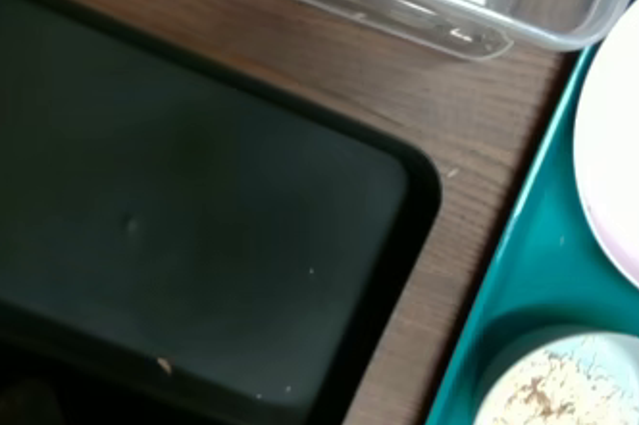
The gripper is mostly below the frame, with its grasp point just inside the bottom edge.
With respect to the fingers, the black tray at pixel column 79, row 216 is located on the left.
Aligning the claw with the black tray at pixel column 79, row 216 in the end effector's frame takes 14.3 cm to the left and 7.9 cm down.
